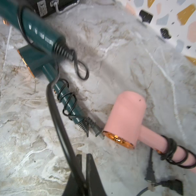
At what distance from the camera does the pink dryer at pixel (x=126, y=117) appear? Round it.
Close to 25 cm.
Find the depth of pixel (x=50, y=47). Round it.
I'd estimate 14 cm.
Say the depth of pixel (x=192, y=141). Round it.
Maybe 34 cm.
